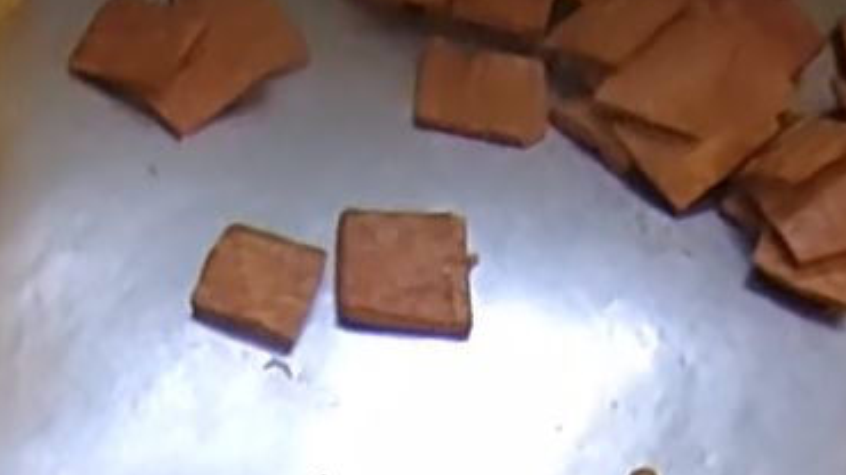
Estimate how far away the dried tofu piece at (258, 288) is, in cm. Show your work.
Edges: (202, 264), (313, 306)
Actual size ~ 5.5 cm
Size in pixels = sqrt((313 - 202)**2 + (306 - 264)**2) = 119 px
Focal length ~ 1440 px
Distance = focal length * actual size / size in pixels = 1440 * 5.5 / 119 = 66.6 cm
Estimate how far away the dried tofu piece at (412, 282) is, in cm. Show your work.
Edges: (334, 265), (473, 265)
Actual size ~ 6.5 cm
Size in pixels = 473 - 334 = 139 px
Distance = focal length * actual size / size in pixels = 1440 * 6.5 / 139 = 67.3 cm
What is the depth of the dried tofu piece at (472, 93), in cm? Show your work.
Edges: (415, 81), (548, 107)
Actual size ~ 6.9 cm
Size in pixels = sqrt((548 - 415)**2 + (107 - 81)**2) = 136 px
Distance = focal length * actual size / size in pixels = 1440 * 6.9 / 136 = 73.1 cm
